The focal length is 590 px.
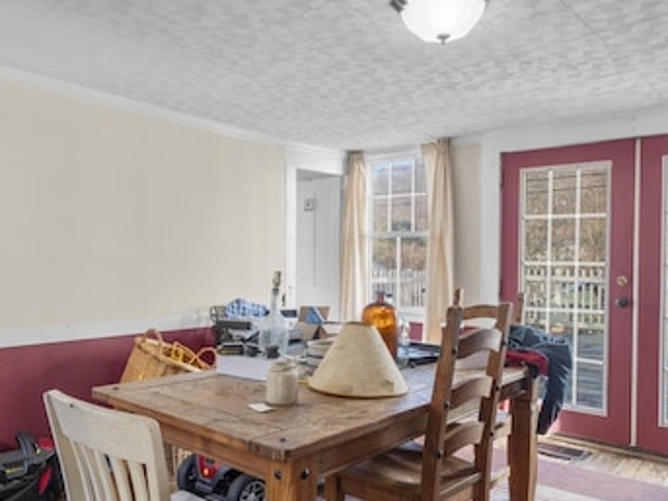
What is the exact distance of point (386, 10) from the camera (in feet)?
8.17

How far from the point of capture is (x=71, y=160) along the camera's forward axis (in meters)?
3.52

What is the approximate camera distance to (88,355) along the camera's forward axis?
3604mm

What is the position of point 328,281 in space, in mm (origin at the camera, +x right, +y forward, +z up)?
(-64, 5752, -308)

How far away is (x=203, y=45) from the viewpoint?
2887 millimetres

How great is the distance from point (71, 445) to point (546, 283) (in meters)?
3.73

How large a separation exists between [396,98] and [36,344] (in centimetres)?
263

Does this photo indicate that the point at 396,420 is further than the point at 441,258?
No

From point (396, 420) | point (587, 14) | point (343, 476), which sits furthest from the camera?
point (587, 14)

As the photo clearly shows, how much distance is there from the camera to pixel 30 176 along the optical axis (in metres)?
3.34

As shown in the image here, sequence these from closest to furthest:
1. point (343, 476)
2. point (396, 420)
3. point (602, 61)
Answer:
point (396, 420)
point (343, 476)
point (602, 61)

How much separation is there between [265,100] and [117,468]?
2.87m

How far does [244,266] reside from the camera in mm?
4688

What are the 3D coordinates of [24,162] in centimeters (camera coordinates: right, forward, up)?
(-175, 332, 49)

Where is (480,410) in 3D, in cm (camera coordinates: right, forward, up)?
(55, 225, -61)

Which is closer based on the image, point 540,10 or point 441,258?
point 540,10

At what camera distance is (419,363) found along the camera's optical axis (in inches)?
105

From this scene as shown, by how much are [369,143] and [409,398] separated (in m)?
3.50

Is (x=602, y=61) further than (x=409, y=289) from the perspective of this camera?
No

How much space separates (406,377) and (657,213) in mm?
2554

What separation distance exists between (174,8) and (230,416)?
1698mm

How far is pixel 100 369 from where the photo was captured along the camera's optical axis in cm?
367

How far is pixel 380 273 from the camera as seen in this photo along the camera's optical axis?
18.1ft
